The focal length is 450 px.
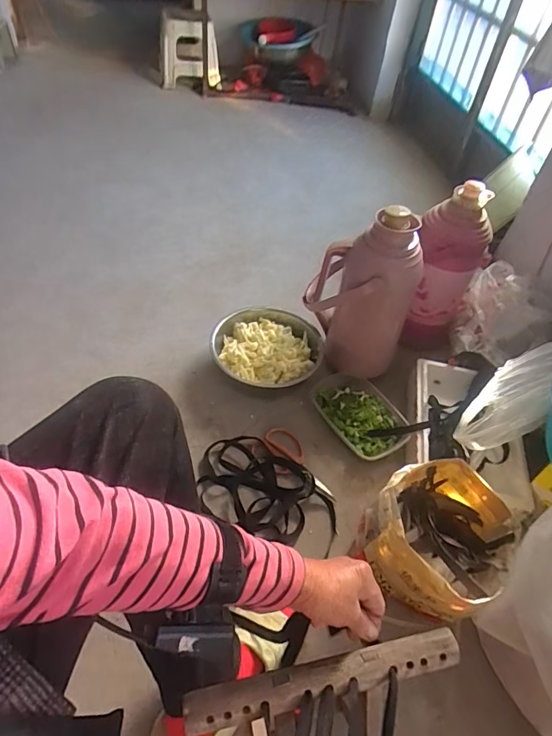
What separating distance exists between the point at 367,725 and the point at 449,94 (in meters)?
1.908

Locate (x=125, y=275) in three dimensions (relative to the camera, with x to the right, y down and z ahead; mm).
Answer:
(-408, -250, 1212)

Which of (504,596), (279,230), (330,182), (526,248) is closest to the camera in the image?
(504,596)

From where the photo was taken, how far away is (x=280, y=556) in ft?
1.344

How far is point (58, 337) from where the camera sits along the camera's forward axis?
1099 millimetres

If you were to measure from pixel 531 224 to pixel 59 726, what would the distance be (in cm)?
129.4

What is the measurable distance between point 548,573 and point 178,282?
1007 millimetres

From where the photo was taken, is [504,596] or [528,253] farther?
[528,253]

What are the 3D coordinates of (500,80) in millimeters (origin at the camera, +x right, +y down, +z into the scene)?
(696, -889, 1386)

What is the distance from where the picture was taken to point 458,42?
5.200 ft

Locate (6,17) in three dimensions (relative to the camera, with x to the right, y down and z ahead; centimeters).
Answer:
(-124.7, -162.4, 207.1)

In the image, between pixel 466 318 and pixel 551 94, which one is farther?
pixel 551 94

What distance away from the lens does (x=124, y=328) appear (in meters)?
1.061

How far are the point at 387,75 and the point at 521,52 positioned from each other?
66.7cm

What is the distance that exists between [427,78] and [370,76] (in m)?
0.240

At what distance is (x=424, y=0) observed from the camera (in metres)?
1.615

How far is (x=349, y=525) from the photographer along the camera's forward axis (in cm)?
81.4

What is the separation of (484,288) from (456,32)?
1.162 m

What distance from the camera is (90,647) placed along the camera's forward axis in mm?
643

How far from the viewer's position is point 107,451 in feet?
1.382

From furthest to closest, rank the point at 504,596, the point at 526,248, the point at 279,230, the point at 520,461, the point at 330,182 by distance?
the point at 330,182, the point at 279,230, the point at 526,248, the point at 520,461, the point at 504,596

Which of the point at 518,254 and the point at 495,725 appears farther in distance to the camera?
the point at 518,254

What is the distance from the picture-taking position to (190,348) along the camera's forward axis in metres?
1.052
